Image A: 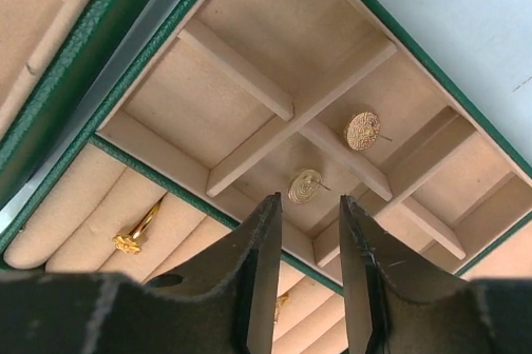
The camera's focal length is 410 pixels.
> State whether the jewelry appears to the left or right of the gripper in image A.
right
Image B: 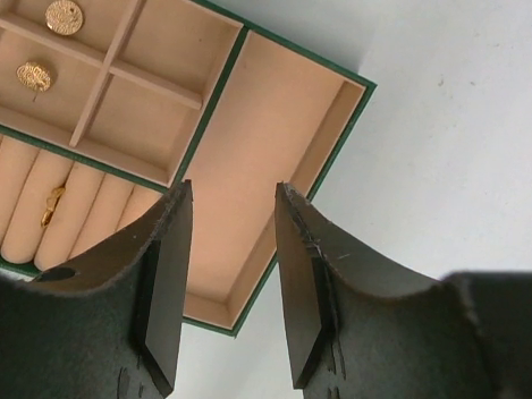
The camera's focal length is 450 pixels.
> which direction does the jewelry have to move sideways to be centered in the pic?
right
